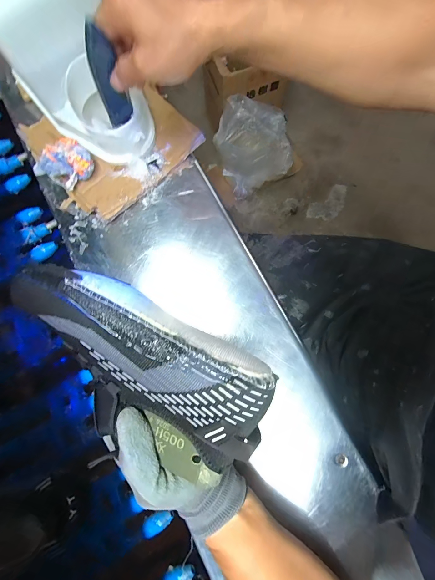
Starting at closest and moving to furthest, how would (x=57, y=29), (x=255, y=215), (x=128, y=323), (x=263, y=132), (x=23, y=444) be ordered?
(x=128, y=323) < (x=57, y=29) < (x=23, y=444) < (x=263, y=132) < (x=255, y=215)

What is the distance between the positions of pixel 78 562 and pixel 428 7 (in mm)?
657

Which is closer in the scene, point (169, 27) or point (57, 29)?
point (169, 27)

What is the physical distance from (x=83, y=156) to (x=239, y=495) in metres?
0.450

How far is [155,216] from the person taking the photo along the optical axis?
1.327 feet

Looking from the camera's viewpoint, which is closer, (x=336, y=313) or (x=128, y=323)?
(x=128, y=323)

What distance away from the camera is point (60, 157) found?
37.4cm

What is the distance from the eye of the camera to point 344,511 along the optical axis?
32.4cm

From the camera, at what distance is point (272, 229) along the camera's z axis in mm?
1133

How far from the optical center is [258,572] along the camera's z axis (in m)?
0.241

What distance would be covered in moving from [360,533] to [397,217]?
48.29 inches

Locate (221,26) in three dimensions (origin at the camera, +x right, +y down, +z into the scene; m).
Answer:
(0.003, -0.227, 0.235)

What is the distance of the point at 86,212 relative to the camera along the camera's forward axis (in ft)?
1.327

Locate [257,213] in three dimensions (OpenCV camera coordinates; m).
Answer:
(0.175, -0.332, 1.185)

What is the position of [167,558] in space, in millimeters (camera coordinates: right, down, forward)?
(-68, 364, 371)

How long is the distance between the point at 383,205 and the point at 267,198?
1.667 ft

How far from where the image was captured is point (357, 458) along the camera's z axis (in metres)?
0.334

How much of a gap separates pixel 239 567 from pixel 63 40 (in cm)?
58.4

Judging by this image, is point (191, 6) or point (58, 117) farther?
point (58, 117)

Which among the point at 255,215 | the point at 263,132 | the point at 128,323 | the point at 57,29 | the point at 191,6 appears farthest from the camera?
the point at 255,215

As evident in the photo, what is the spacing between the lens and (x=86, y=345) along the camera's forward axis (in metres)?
0.214

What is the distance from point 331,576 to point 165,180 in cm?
50.3

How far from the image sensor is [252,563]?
243mm
